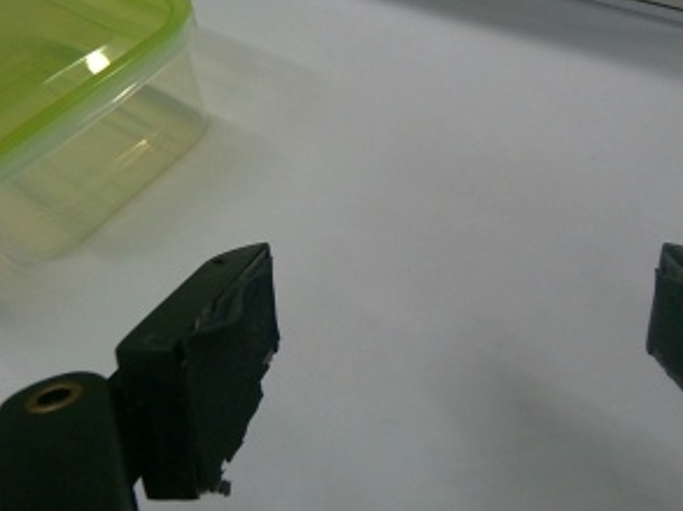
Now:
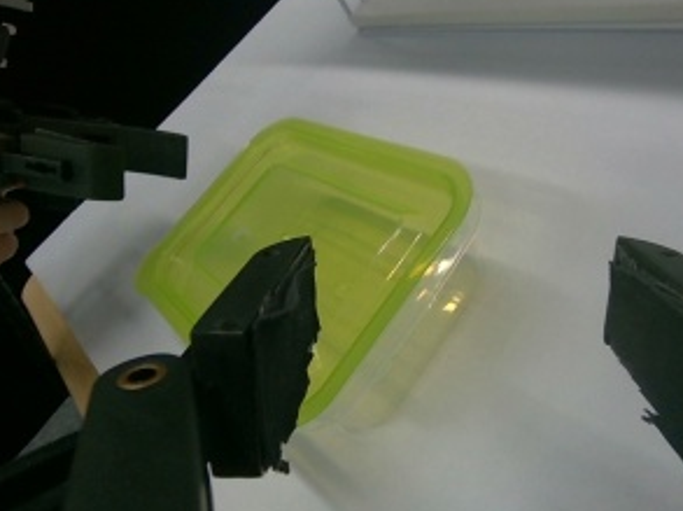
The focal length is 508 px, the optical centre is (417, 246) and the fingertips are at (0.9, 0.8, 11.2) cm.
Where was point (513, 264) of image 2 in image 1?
[240, 124]
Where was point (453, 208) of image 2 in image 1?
[163, 27]
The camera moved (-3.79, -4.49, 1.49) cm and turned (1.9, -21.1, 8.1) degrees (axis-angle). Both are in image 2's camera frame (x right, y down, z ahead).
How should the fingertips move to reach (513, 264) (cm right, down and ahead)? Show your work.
In image 1: (240, 124)
Lens distortion: small
Corrected for the turn = (240, 124) rotated by (-1.9, 21.1, -8.1) degrees = (421, 160)
Shift in y = 160 - 264 = -104 px
Pixels from centre = 160 - 246 = -86 px
Depth = (focal length · move down - pixels from centre · move ahead) / shift = (508 · (-4.49) - (-86) · 1.49) / (-104) = (-2280.92 - (-128.14)) / (-104) = -2152.78 / (-104) = 20.7 cm
Right of the camera = (x - centre x) · depth / focal length = (513 - 417) · 20.7 / 508 = 3.9 cm
Down from the camera = (y - centre y) · depth / focal length = (264 - 246) · 20.7 / 508 = 0.7 cm
Offset = (right, down, depth) - fingertips = (3.9, 0.7, 20.7) - (0.9, 0.8, 11.2) = (3.0, -0.1, 9.5) cm
Between the fingers? no
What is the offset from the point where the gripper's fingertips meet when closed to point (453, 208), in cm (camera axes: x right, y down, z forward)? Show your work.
In image 1: (163, 27)
Lens distortion: small
Corrected for the turn = (163, 27) rotated by (-1.9, 21.1, -8.1) degrees = (347, 90)
Shift in y = 90 - 208 = -118 px
Pixels from centre = 90 - 246 = -156 px
Depth = (focal length · move down - pixels from centre · move ahead) / shift = (508 · (-4.49) - (-156) · 1.49) / (-118) = (-2280.92 - (-232.44)) / (-118) = -2048.48 / (-118) = 17.4 cm
Right of the camera = (x - centre x) · depth / focal length = (453 - 417) · 17.4 / 508 = 1.2 cm
Down from the camera = (y - centre y) · depth / focal length = (208 - 246) · 17.4 / 508 = -1.3 cm
Offset = (right, down, depth) - fingertips = (1.2, -1.3, 17.4) - (0.9, 0.8, 11.2) = (0.3, -2.1, 6.2) cm
Between the fingers? no
